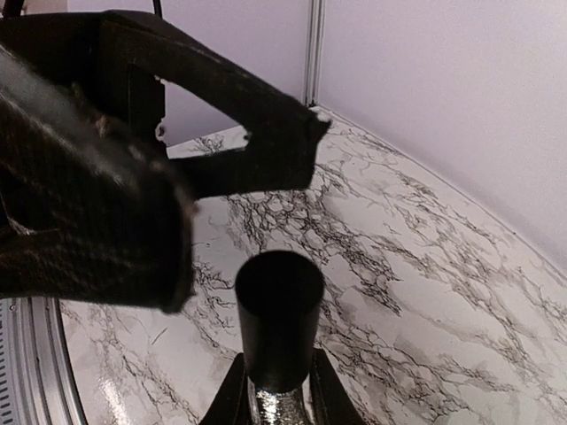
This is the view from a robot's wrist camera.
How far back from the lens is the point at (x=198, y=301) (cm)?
36cm
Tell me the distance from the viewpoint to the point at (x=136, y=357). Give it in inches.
12in
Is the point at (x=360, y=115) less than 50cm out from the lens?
no
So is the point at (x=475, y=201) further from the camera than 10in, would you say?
yes
